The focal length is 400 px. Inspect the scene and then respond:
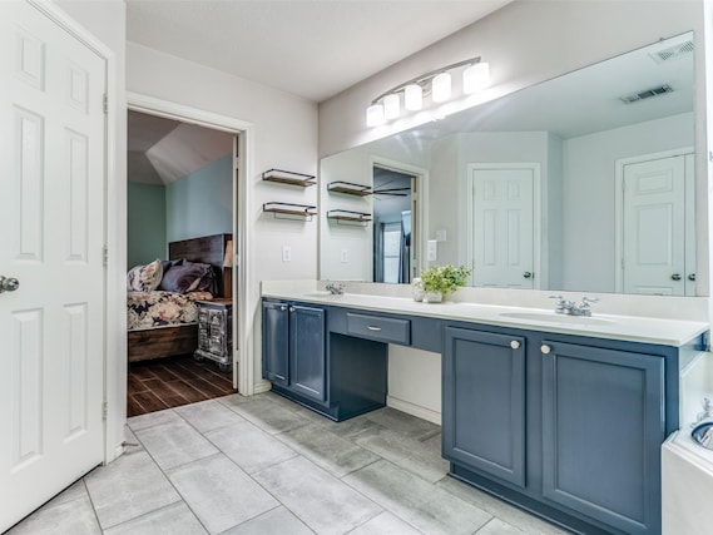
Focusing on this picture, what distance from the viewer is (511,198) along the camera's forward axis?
2.25 m

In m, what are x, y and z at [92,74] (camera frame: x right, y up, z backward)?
(-1.30, 0.95, -1.89)

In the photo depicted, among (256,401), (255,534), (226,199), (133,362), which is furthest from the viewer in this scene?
(226,199)

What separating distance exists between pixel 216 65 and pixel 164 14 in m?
0.63

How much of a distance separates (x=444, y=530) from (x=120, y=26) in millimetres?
2859

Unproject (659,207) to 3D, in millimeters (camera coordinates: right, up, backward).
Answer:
(1304, 259, -1768)

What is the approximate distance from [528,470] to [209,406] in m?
2.14

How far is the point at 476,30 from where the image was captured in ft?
7.66

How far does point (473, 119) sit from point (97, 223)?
7.04 feet

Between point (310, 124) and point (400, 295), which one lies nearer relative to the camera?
point (400, 295)

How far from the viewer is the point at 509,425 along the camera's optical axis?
166 cm

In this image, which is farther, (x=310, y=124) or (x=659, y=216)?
(x=310, y=124)

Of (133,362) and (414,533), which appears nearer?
(414,533)

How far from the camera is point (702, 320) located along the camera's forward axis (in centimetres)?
164

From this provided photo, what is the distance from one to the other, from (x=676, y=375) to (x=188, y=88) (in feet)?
10.1

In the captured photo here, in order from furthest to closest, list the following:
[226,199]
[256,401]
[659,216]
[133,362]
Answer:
[226,199], [133,362], [256,401], [659,216]

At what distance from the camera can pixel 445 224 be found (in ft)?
8.34

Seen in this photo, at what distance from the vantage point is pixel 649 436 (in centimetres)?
129

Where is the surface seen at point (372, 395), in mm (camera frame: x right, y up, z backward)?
(111, -905, -2819)

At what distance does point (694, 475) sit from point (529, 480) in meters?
0.58

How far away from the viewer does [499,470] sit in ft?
5.53

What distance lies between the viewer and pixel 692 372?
145 centimetres

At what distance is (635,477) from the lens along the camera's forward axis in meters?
1.33
